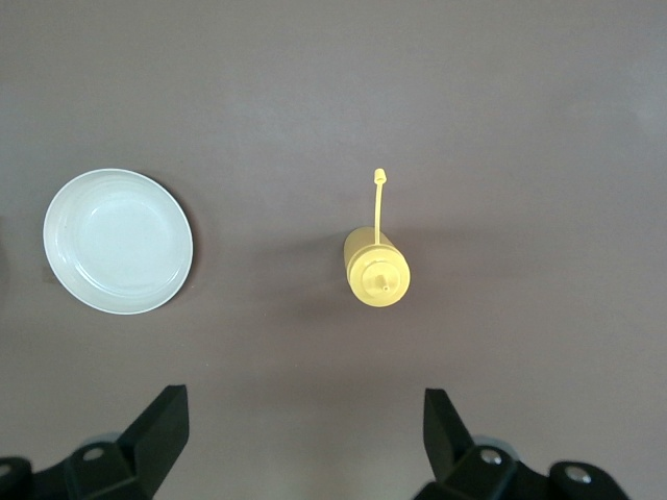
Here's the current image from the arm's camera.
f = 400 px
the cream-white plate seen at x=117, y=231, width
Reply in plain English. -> My estimate is 20 cm.
